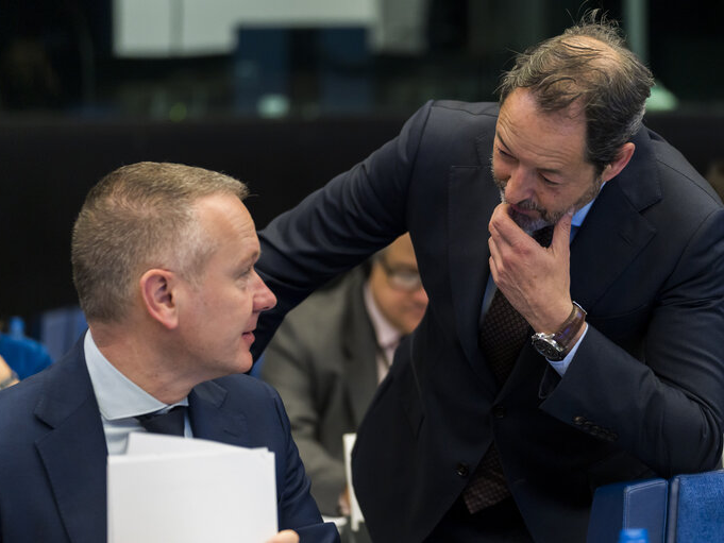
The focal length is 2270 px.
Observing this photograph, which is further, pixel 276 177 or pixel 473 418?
pixel 276 177

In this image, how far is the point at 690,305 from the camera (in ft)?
12.4

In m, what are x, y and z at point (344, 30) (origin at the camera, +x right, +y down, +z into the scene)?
(-0.07, -1.05, 9.88)

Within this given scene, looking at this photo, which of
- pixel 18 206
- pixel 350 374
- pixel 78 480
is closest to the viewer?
pixel 78 480

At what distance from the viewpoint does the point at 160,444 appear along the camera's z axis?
2.95m

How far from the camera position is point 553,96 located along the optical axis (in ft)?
11.7

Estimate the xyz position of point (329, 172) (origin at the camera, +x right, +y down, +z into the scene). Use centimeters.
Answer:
(-14, -41, 940)

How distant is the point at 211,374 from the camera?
3.53m

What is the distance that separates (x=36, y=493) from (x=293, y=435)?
142 inches

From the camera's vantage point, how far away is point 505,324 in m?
4.05

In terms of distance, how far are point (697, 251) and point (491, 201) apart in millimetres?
455

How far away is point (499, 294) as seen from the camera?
408 centimetres

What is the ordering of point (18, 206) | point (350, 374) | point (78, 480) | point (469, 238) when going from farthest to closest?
point (18, 206), point (350, 374), point (469, 238), point (78, 480)

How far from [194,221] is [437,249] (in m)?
0.84

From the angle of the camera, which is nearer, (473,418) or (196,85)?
(473,418)

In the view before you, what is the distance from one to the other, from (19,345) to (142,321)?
11.8ft

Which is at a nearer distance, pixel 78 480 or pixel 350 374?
pixel 78 480

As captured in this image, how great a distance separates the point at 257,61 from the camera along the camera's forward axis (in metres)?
9.86

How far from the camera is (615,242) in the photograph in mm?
3894

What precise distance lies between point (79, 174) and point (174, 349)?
556cm

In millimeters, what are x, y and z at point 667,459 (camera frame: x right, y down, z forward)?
(501, 309, 3714)

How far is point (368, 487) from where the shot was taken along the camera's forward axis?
4711 millimetres

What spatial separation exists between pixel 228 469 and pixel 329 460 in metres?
3.77
